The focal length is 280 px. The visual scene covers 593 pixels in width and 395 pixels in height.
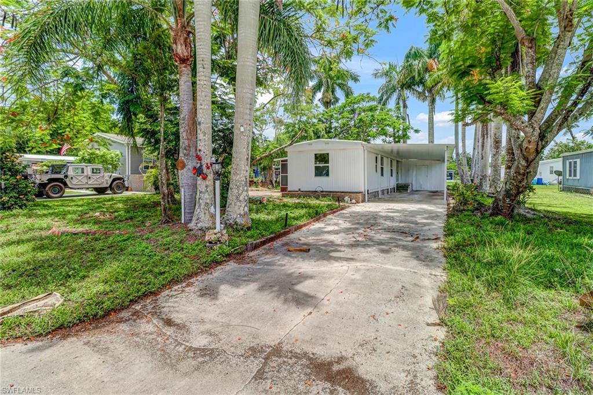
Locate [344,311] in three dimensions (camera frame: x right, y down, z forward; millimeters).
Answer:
(504, 1208, 2971)

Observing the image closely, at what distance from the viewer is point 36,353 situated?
2338mm

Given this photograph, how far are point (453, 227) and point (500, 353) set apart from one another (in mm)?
5184

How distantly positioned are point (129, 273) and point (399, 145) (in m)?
11.7

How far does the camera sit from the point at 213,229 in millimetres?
5727

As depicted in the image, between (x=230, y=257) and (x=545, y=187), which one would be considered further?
(x=545, y=187)

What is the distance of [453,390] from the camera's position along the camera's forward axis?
1848 millimetres

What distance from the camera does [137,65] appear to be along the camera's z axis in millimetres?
7789

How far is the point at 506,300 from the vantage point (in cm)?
302

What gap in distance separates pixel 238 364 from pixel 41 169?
16.9 meters

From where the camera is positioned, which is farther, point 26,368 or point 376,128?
point 376,128

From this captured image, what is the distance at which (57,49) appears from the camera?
6.14 meters

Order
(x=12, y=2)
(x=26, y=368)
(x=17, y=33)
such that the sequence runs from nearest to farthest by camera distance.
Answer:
(x=26, y=368) → (x=17, y=33) → (x=12, y=2)

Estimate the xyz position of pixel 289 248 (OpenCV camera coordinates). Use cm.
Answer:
(-13, 99, 552)

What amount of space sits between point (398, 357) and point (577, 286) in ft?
8.55

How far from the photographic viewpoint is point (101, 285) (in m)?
3.48

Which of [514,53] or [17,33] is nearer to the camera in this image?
[17,33]

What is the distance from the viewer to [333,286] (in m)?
3.64

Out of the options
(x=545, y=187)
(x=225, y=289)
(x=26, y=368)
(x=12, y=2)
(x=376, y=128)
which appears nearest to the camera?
(x=26, y=368)

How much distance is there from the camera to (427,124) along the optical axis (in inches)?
969

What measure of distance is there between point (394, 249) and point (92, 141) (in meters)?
14.2

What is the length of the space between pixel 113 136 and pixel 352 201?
1881cm

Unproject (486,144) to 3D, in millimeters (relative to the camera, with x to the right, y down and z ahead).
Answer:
(9524, -2653, 14086)
